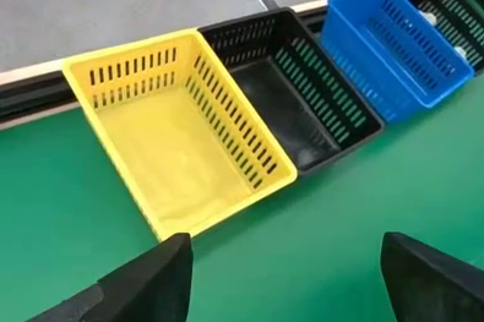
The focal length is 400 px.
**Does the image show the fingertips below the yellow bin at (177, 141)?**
yes

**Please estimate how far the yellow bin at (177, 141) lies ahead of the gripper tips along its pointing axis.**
22.8 cm

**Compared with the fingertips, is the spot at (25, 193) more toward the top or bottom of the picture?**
top

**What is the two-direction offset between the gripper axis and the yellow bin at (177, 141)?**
left: 7.3 cm, then down: 2.3 cm

